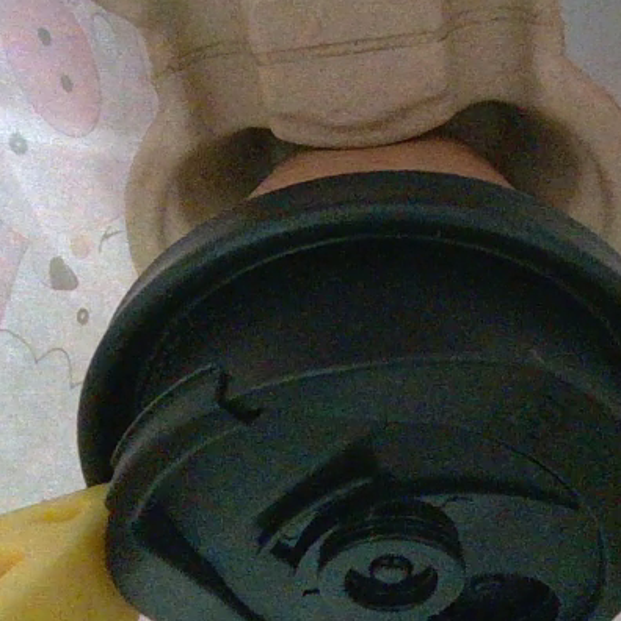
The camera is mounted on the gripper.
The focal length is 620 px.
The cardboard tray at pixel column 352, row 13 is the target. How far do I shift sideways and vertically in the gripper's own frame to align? left: 6 mm, then up: 68 mm
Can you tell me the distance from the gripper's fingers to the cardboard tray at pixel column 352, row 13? approx. 80 mm
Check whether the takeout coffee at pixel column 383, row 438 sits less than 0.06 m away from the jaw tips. yes
